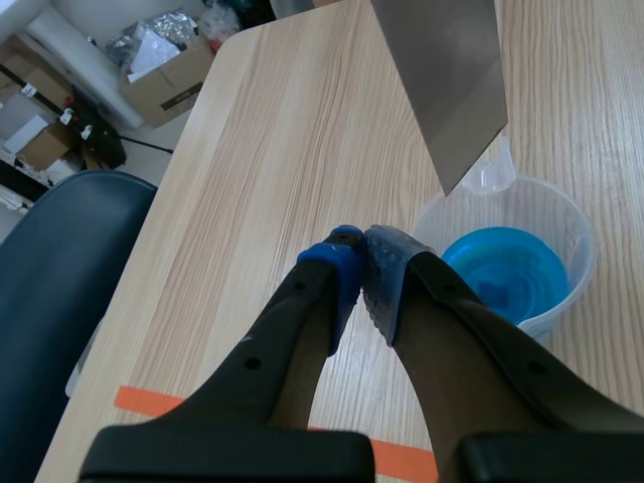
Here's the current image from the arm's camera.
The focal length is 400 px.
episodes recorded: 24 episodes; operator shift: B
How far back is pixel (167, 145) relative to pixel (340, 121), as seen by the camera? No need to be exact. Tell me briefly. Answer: About 57 in.
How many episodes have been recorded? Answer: 24 episodes
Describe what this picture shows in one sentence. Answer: A gripper with blue-tipped fingers is over a light wooden table, near a clear plastic container with something bright blue inside, with a dark chair and cardboard boxes off to the left.
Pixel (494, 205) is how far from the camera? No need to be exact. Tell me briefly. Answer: It's roughly 10 in from the lens.
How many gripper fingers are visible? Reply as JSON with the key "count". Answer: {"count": 2}
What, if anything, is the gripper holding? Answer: Nothing that can be seen
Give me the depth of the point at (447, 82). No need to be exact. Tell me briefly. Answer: It's roughly 5 in from the lens.
